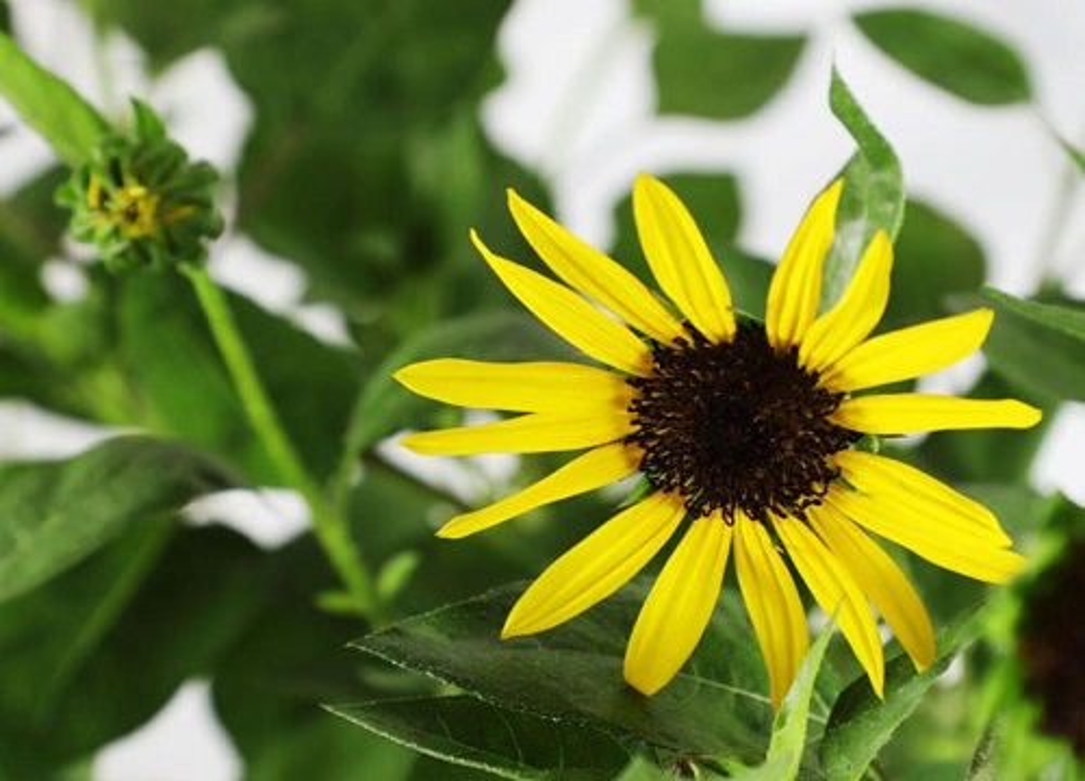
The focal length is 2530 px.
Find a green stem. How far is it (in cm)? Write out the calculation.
Position in the image: (287, 452)
Edges: (187, 265), (374, 621)
Size in pixels = √((374 - 187)² + (621 - 265)²) = 402 px
Physical size ≈ 4.4 cm
Depth = focal length · physical size / size in pixels = 2530 · 4.4 / 402 = 27.7 cm
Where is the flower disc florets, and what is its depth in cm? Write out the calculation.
Position in the image: (736, 428)
Edges: (630, 382), (838, 471)
Size in pixels = √((838 - 630)² + (471 - 382)²) = 226 px
Physical size ≈ 2.1 cm
Depth = focal length · physical size / size in pixels = 2530 · 2.1 / 226 = 23.5 cm
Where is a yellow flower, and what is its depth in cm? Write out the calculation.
Position in the image: (725, 441)
Edges: (409, 367), (1020, 558)
Size in pixels = √((1020 - 409)² + (558 - 367)²) = 640 px
Physical size ≈ 5.6 cm
Depth = focal length · physical size / size in pixels = 2530 · 5.6 / 640 = 22.1 cm
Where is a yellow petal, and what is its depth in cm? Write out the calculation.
Position in the image: (517, 385)
Edges: (396, 378), (632, 393)
Size in pixels = √((632 - 396)² + (393 - 378)²) = 236 px
Physical size ≈ 2.0 cm
Depth = focal length · physical size / size in pixels = 2530 · 2.0 / 236 = 21.4 cm
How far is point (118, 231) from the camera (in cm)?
25.0
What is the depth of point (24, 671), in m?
0.33
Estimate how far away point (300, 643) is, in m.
0.34
